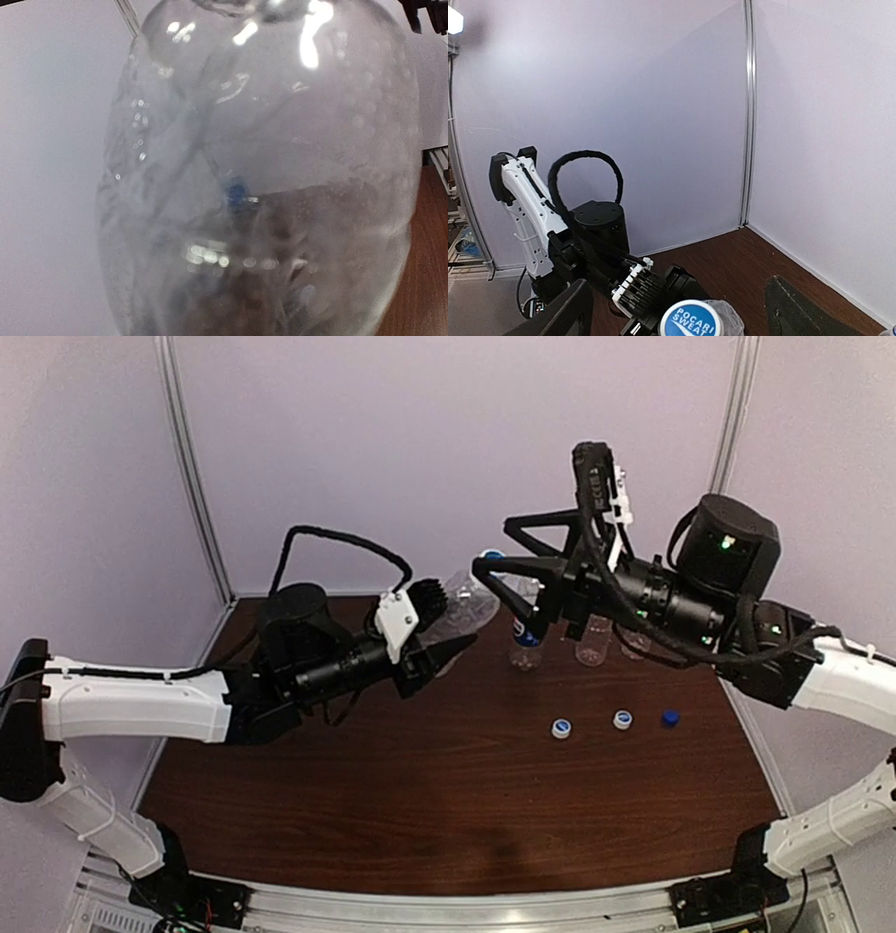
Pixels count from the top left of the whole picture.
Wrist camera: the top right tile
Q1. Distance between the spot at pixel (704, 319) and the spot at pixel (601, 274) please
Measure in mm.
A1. 194 millimeters

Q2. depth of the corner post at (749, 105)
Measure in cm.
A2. 84.2 centimeters

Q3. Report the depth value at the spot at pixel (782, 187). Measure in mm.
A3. 770 millimeters

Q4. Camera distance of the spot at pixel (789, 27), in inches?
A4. 23.8 inches

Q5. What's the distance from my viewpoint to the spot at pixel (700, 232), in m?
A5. 0.923 meters

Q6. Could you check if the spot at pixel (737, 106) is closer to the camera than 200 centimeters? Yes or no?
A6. yes

